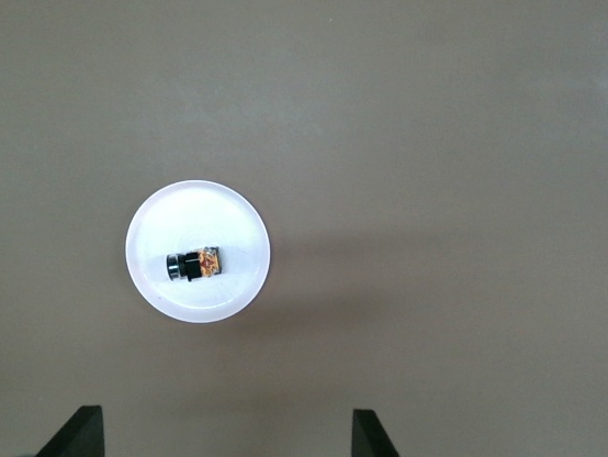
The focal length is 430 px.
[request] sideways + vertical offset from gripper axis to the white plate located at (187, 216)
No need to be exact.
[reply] 8 cm to the left; 8 cm up
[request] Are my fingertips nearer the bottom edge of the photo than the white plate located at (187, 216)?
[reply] yes
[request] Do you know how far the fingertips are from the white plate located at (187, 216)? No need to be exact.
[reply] ~41 cm
